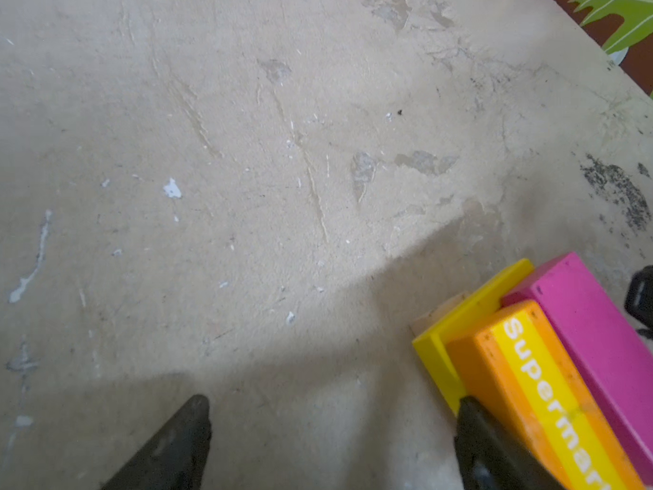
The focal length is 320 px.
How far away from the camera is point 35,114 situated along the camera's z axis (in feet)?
0.41

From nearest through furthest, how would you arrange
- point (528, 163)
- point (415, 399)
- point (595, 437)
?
point (595, 437)
point (415, 399)
point (528, 163)

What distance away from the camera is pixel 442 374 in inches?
4.17

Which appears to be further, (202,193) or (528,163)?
(528,163)

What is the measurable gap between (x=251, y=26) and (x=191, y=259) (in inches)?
5.30

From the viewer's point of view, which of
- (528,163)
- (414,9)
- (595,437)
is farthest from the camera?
(414,9)

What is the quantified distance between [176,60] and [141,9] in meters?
0.04

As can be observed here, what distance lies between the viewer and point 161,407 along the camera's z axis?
0.10 metres

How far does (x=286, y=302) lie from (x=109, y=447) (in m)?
0.06

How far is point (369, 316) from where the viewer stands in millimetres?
130

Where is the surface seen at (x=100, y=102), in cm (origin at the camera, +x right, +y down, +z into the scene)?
(-9.5, -5.6, 13.5)

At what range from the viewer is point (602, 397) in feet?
0.30

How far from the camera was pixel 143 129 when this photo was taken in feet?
0.44

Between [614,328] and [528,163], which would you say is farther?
[528,163]

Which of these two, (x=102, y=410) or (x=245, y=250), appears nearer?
(x=102, y=410)

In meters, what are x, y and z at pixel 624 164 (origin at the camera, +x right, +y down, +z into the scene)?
(0.221, -0.056, 0.230)

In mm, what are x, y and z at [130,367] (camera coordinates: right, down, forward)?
(-61, 36, 102)

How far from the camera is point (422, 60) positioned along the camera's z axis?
0.21 metres

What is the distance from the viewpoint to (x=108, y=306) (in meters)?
0.11

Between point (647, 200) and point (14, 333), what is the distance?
0.34 meters

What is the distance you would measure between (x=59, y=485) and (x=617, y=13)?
0.56 m

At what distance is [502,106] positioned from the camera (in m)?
0.22

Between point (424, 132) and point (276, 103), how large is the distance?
86 millimetres
